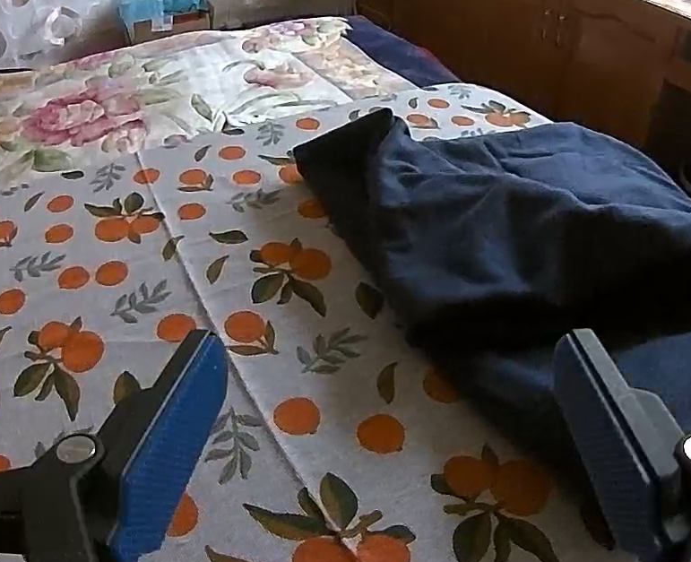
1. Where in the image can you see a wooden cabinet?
(583, 21)
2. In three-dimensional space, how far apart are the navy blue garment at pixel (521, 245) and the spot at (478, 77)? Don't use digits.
One hundred sixty-five centimetres.
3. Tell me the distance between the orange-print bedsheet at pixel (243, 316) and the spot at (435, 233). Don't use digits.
Eleven centimetres.
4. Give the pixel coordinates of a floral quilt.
(189, 92)
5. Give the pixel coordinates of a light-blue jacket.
Not found.
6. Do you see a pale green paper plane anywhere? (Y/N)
N.
